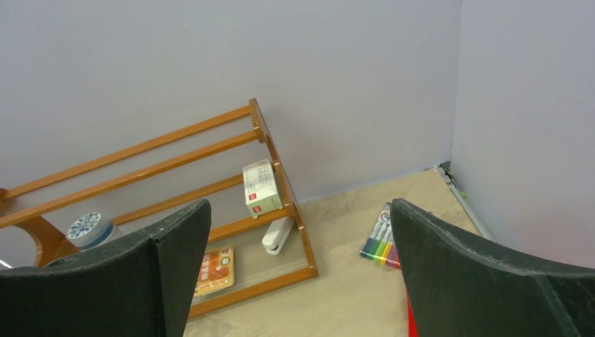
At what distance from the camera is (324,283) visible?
569mm

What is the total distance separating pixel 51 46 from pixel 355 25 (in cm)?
49.4

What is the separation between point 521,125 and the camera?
426 mm

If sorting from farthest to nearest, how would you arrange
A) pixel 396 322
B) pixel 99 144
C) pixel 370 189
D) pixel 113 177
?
pixel 370 189 → pixel 99 144 → pixel 113 177 → pixel 396 322

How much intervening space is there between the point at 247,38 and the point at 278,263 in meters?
0.429

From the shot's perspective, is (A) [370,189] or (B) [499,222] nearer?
(B) [499,222]

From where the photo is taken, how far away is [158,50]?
0.502 m

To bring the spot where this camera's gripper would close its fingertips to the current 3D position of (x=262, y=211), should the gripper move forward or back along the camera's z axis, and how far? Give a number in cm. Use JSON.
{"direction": "forward", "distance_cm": 36.1}

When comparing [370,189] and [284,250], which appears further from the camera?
[370,189]

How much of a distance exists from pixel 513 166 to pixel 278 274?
0.453 metres

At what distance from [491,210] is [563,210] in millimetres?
184

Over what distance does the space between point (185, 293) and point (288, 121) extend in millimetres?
516

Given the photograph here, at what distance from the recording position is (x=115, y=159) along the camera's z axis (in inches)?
20.81

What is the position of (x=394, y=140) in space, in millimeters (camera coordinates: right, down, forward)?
(199, -73, 662)

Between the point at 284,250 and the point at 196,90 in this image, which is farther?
the point at 284,250

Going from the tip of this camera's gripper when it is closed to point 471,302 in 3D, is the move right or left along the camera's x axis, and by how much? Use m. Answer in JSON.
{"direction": "right", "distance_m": 0.045}

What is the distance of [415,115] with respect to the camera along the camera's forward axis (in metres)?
0.627

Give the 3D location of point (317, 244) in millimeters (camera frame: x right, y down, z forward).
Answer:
(30, 149, 640)

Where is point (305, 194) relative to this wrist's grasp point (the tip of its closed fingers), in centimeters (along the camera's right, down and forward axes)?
(0.7, 3.6, 58.7)

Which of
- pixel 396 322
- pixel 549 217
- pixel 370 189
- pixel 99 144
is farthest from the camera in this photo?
pixel 370 189

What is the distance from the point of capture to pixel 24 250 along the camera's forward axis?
0.793 metres

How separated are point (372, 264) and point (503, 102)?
1.136ft

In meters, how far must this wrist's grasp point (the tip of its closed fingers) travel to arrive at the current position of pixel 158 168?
0.382

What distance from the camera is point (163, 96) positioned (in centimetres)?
55.3

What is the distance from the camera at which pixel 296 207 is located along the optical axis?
605 millimetres

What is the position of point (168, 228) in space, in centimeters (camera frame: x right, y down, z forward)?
(-4.6, 1.9, 10.4)

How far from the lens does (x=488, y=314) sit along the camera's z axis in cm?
7.1
